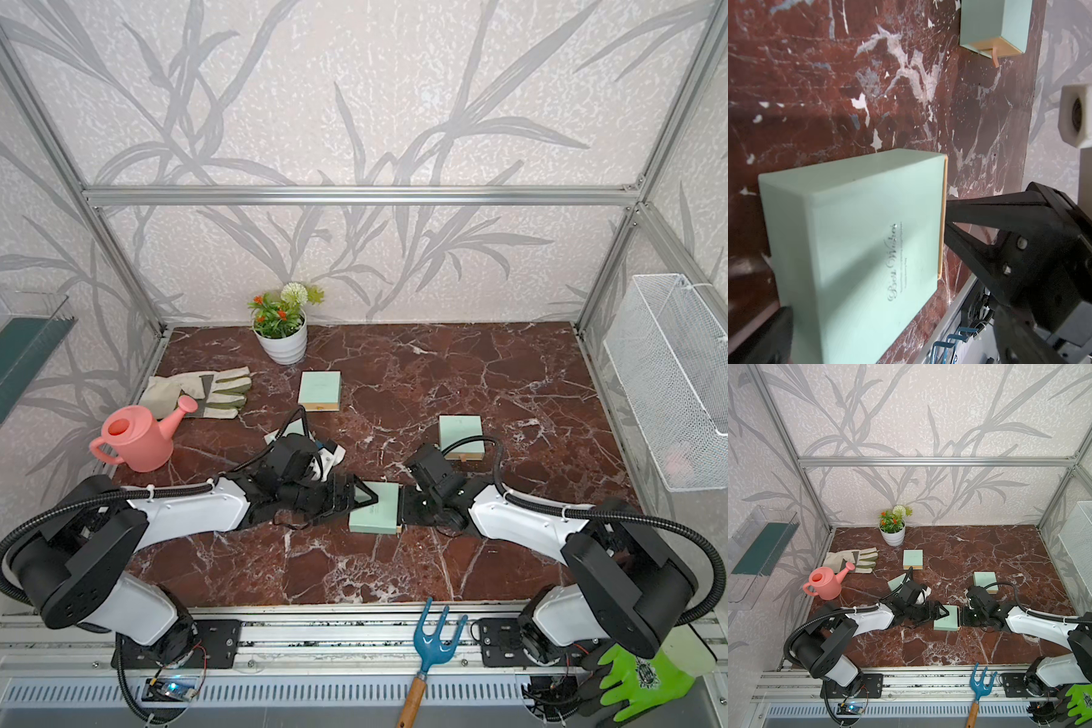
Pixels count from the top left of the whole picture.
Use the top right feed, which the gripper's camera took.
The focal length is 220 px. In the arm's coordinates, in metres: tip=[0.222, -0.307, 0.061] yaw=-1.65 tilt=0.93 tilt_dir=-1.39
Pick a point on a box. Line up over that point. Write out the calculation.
Box: pixel (868, 261)
Spot straight below the gripper: (872, 304)
Gap right in the image ~ -0.002 m
Gap up in the image ~ 0.021 m
Image right, in the arm's axes = (cos(yaw), sin(yaw)) = (cos(-1.65), sin(-1.65)) = (-0.079, -0.997)
Image up, in the arm's axes = (-sin(yaw), cos(yaw)) = (0.997, -0.079)
Move = gap right * image right + gap up * image up = -0.002 * (-0.079, -0.997) + 0.021 * (0.997, -0.079) = (0.021, 0.000) m
New position = tip + move = (0.222, -0.307) + (0.021, 0.000) = (0.243, -0.307) m
Distance to move = sqrt(0.021**2 + 0.000**2) = 0.021 m
Lined up before moving (within 0.02 m)? 0.021 >= 0.02, so no
